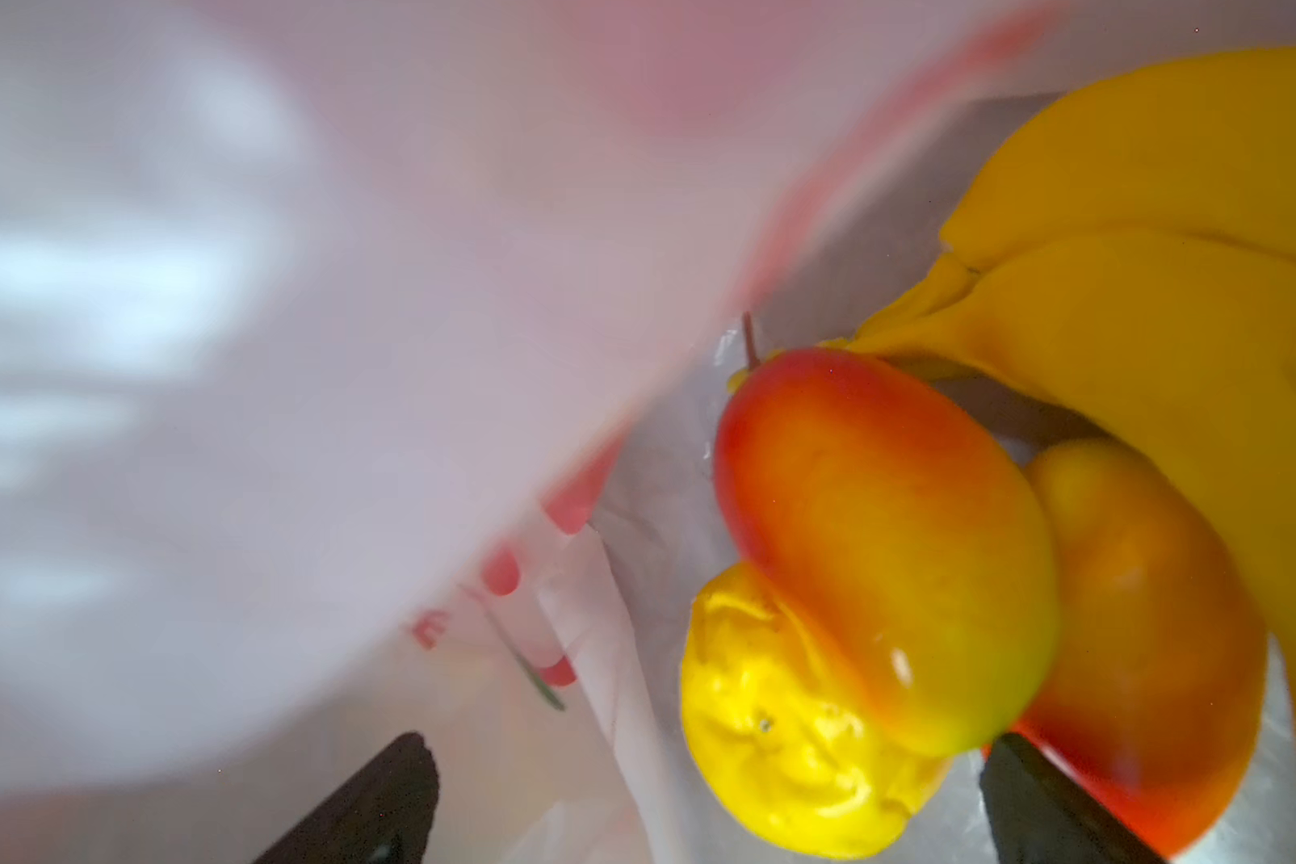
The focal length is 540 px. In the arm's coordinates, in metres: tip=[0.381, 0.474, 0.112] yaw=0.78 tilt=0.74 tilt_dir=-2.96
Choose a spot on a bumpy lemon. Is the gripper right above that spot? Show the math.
Bumpy lemon: at (817, 783)
Where the gripper would land: (792, 705)
Offset right in the picture: about 0.006 m
Offset up in the picture: about -0.016 m
Picture right, in the arm's axes = (cos(yaw), sin(yaw)) = (cos(0.78), sin(0.78)) = (0.711, 0.703)
Picture up, in the arm's axes = (-sin(yaw), cos(yaw)) = (-0.703, 0.711)
Move = offset right * picture right + offset up * picture up = 0.006 * (0.711, 0.703) + (-0.016) * (-0.703, 0.711) = (0.016, -0.007) m
Goal = tip + move = (0.381, 0.474) + (0.016, -0.007) = (0.397, 0.467) m
Length of the move = sqrt(0.016^2 + (-0.007)^2) = 0.017 m
Lined up (within 0.02 m)? 0.017 < 0.02, so yes
